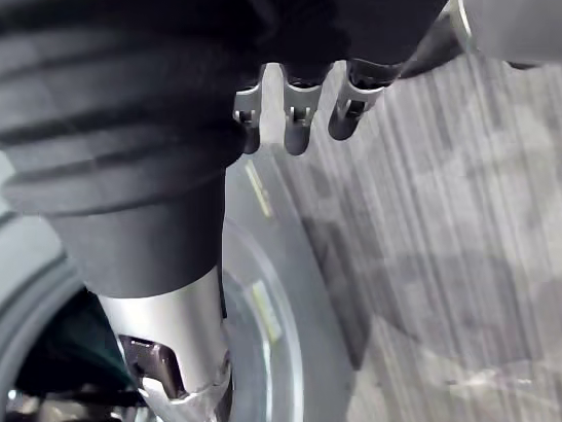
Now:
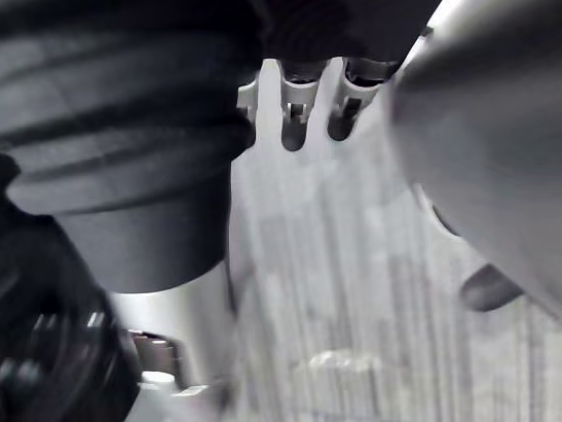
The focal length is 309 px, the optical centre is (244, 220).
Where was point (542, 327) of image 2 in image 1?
out of view
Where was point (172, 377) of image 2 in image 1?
on the gripper
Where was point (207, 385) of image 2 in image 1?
on the gripper
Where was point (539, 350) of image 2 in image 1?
out of view
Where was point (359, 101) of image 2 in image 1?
on the gripper
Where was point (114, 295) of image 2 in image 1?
on the gripper
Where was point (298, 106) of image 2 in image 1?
on the gripper
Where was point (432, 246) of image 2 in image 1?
out of view
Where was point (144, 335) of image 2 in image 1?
on the gripper
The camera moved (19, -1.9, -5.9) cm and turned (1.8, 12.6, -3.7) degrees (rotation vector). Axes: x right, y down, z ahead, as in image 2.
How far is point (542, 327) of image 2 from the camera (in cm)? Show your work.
Match in image 1: out of view, so can't triangulate
Depth ~ 51.9 cm
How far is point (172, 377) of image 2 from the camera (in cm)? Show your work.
Match in image 1: it moves with the camera, so can't triangulate
Depth ~ 7.3 cm
